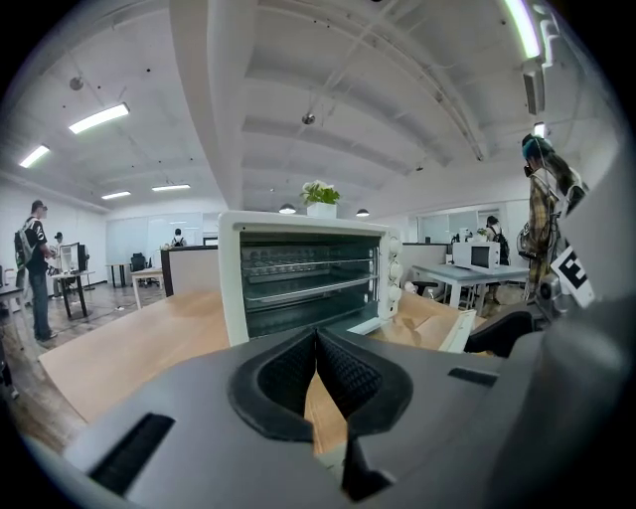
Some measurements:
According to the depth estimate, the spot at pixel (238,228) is 18.9 cm from the camera.
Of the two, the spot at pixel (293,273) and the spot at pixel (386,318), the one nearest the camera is the spot at pixel (386,318).
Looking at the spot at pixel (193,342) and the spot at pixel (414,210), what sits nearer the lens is the spot at pixel (193,342).
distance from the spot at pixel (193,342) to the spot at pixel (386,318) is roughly 49.7 cm
